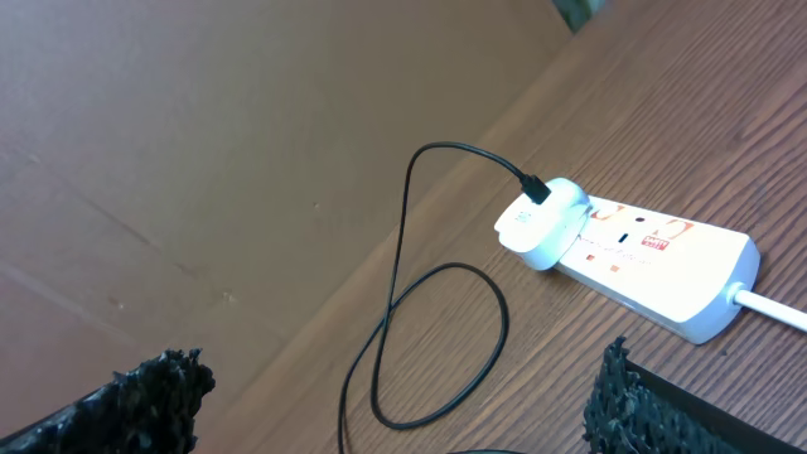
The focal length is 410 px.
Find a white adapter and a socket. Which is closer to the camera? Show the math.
White adapter: at (540, 226), depth ≈ 29.9 cm
Socket: at (662, 257), depth ≈ 24.2 cm
Depths: 24.2 < 29.9
Closer: socket
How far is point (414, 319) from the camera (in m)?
0.438
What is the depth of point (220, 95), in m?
0.545
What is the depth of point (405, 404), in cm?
35.9
